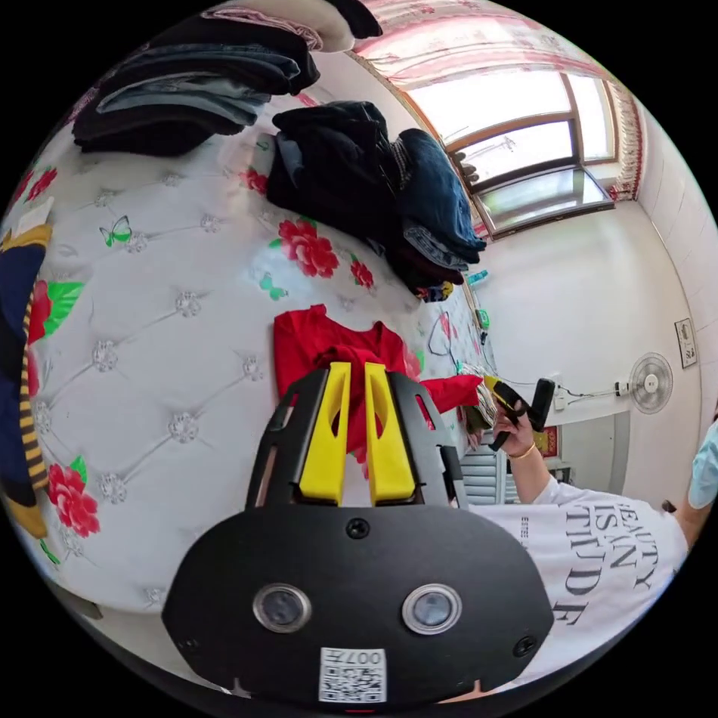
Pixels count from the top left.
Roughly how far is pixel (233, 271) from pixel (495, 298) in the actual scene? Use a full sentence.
The direct distance between pixel (233, 271) and pixel (495, 298) works out to 252.7 centimetres.
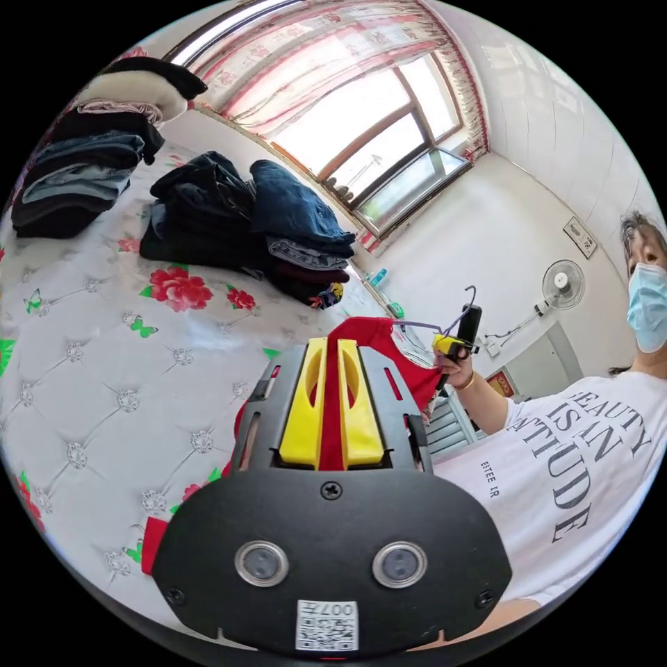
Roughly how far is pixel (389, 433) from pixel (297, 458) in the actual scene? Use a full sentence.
The direct distance between pixel (389, 433) and pixel (297, 458) works out to 3.5 centimetres.
